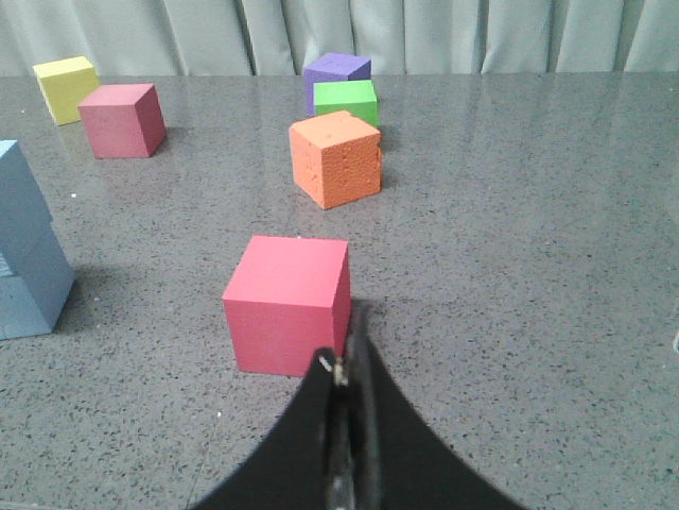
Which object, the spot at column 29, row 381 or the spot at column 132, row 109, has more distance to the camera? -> The spot at column 132, row 109.
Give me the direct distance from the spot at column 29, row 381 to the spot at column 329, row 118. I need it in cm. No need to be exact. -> 31 cm.
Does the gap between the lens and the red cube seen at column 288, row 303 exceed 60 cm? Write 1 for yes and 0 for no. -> 0
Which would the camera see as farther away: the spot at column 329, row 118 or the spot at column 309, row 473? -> The spot at column 329, row 118.
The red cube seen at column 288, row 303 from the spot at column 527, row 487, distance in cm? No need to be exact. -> 15 cm.
